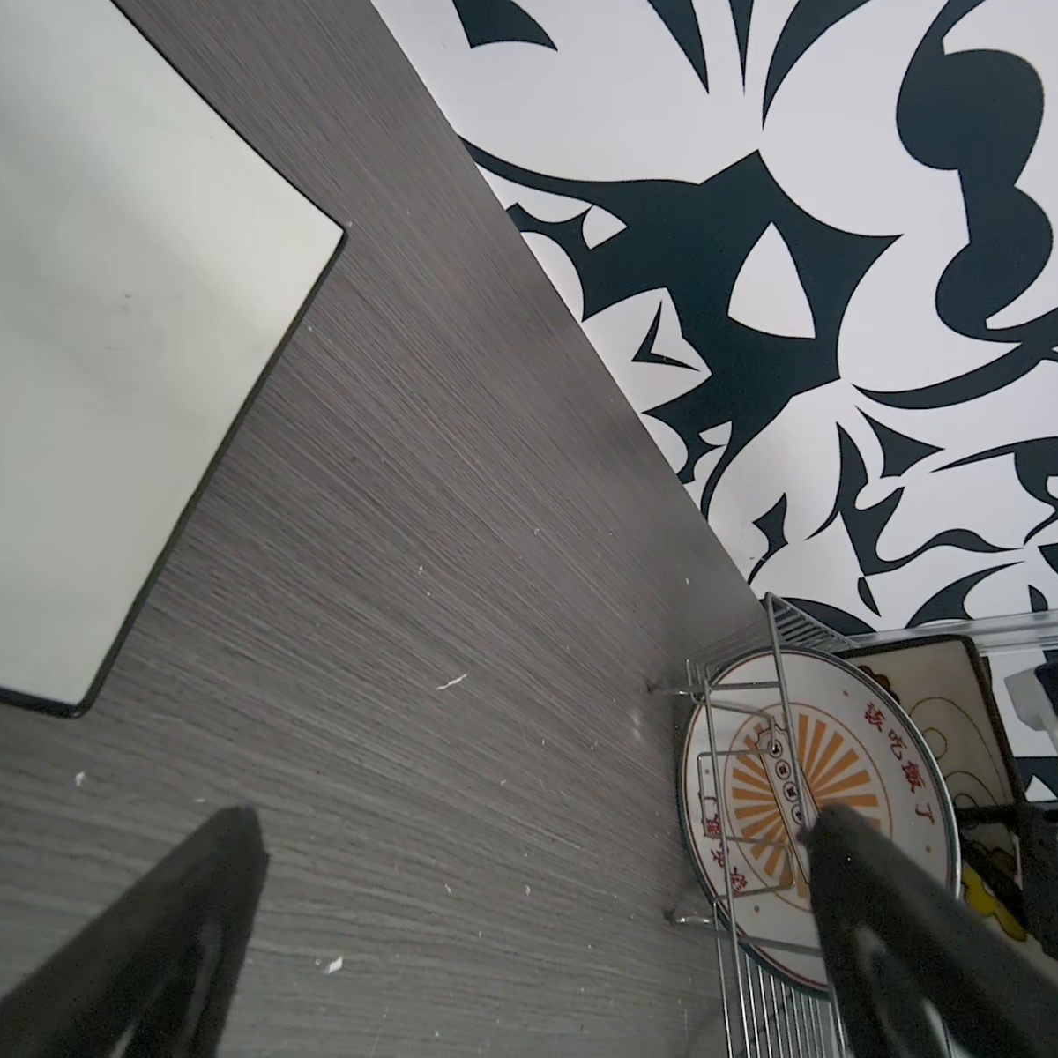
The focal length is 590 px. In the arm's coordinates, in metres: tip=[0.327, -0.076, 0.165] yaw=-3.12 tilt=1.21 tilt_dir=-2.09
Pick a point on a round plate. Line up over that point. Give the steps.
Round plate: at (868, 762)
Spot straight below the gripper: (104, 840)
Gap right in the picture ≈ 0.374 m
Gap up in the picture ≈ 0.035 m
Picture right, in the arm's axes = (cos(yaw), sin(yaw)) = (cos(-3.12), sin(-3.12)) = (-1.000, -0.022)
Picture up, in the arm's axes = (-sin(yaw), cos(yaw)) = (0.022, -1.000)
Move = gap right * picture right + gap up * picture up = 0.374 * (-1.000, -0.022) + 0.035 * (0.022, -1.000) = (-0.373, -0.043) m
Goal = tip + move = (0.327, -0.076) + (-0.373, -0.043) = (-0.046, -0.119) m
Distance to move = sqrt((-0.373)^2 + (-0.043)^2) = 0.375 m
Lined up to begin with (within 0.02 m)? 0.375 >= 0.02, so no
